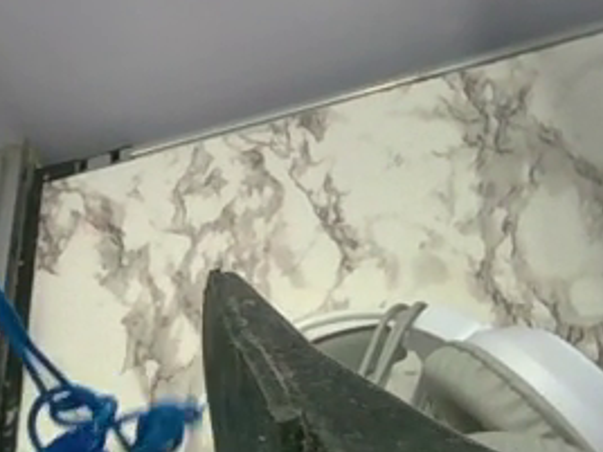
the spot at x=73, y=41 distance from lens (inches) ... 31
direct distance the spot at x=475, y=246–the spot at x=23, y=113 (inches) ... 16
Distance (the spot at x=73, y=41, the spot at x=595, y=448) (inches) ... 21
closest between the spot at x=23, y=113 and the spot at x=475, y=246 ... spot at x=475, y=246
